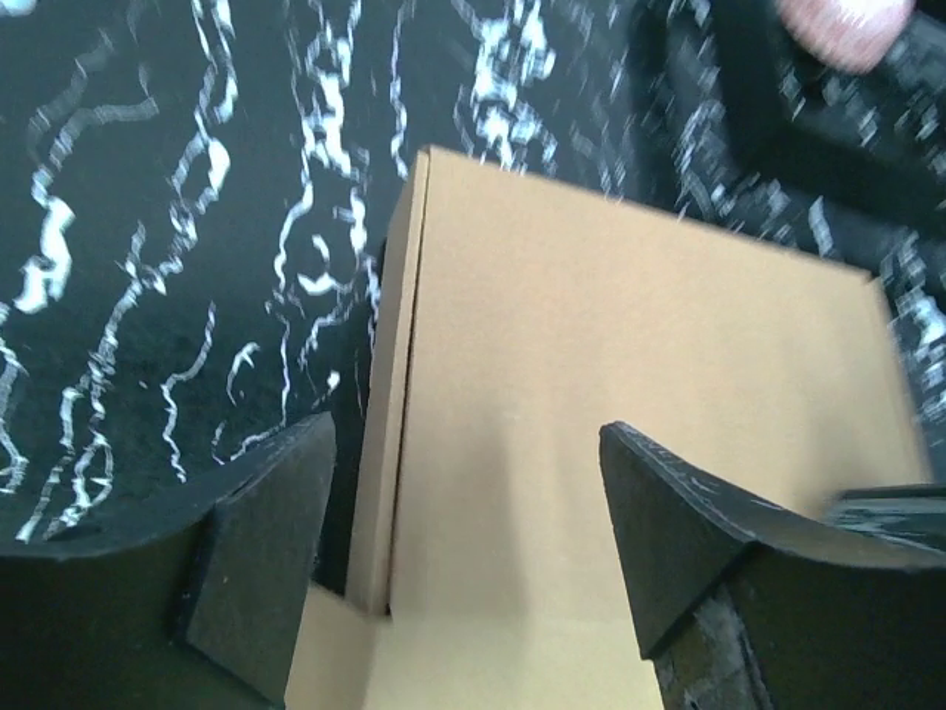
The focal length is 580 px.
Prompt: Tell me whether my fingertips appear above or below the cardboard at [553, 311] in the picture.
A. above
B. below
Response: B

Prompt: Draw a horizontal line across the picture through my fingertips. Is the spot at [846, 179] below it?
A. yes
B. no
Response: B

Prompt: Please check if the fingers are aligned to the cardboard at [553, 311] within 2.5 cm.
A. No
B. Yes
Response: A

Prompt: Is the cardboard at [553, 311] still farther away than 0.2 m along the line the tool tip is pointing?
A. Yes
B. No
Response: B

